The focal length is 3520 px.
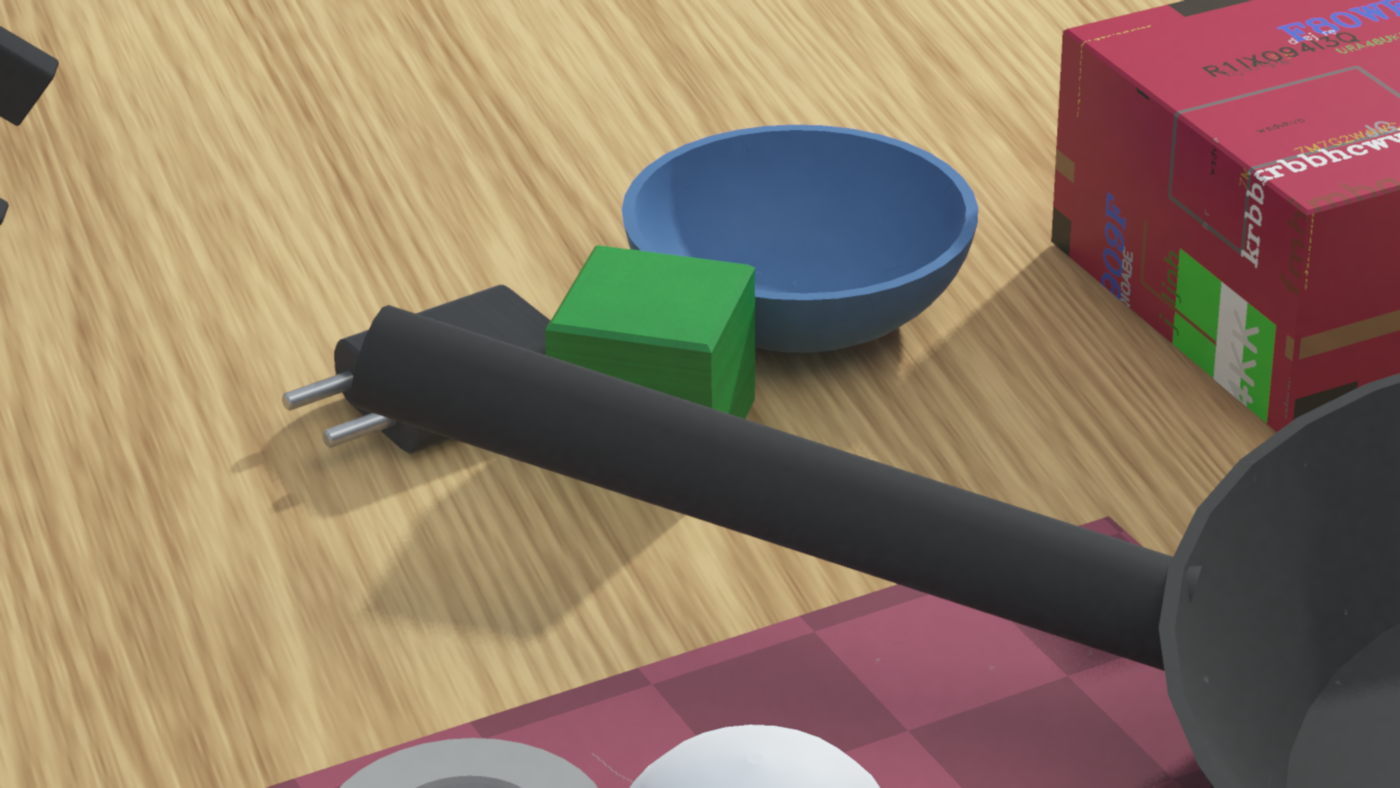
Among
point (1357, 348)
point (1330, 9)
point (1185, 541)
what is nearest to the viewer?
point (1185, 541)

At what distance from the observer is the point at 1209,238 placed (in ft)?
2.678

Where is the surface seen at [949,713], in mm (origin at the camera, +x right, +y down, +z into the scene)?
(51, 65, 722)

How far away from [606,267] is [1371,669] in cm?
19.6

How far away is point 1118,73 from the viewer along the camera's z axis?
0.835m

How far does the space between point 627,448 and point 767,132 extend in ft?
0.648

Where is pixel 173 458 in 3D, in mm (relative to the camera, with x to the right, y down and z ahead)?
(-120, 15, 806)

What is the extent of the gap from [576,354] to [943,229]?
11.9cm

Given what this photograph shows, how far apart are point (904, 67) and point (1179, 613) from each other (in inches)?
12.74

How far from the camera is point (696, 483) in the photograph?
69.7cm

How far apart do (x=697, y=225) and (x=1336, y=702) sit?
0.227 metres

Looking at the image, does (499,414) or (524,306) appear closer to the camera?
(499,414)

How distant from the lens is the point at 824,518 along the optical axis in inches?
27.27

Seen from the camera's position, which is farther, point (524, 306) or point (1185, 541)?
point (524, 306)

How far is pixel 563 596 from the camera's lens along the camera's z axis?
2.492ft

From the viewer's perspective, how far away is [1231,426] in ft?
2.673

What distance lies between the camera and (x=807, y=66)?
0.970 m

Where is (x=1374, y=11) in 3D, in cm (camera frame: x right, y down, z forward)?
(16.5, -9.3, 86.0)

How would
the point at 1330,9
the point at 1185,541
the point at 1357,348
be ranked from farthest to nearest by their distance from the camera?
the point at 1330,9, the point at 1357,348, the point at 1185,541

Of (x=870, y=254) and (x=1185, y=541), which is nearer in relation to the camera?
(x=1185, y=541)

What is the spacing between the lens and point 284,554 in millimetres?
773

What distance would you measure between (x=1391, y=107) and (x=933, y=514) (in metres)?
0.193

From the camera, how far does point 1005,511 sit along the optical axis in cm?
69.3
